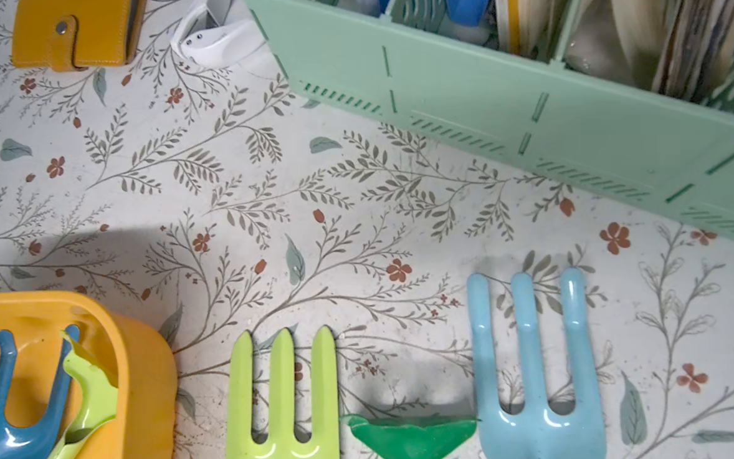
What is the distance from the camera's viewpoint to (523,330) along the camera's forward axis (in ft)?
0.793

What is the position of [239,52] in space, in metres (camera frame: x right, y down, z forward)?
(-0.096, -0.122, 0.325)

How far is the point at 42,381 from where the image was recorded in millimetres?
285

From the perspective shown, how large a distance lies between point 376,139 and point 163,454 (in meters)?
0.231

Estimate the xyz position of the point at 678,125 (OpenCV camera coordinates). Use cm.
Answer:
(13.3, -4.1, 18.3)

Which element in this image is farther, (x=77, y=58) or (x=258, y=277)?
(x=77, y=58)

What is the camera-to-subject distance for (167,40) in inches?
13.86

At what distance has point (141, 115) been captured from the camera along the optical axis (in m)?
0.336

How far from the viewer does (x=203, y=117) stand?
32.6cm

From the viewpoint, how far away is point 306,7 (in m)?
0.223

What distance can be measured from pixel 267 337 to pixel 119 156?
182 millimetres

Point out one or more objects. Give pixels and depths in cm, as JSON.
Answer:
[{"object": "dark green rake", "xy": [410, 445], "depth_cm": 23.2}, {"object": "lime fork", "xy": [280, 445], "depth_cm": 24.5}, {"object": "pale blue fork", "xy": [538, 433], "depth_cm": 22.3}]

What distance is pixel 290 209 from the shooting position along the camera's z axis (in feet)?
0.963

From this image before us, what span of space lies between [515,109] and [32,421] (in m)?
0.361

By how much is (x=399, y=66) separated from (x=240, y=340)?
0.184 meters

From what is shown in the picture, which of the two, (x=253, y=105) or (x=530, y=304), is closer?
(x=530, y=304)

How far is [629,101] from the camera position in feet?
0.600
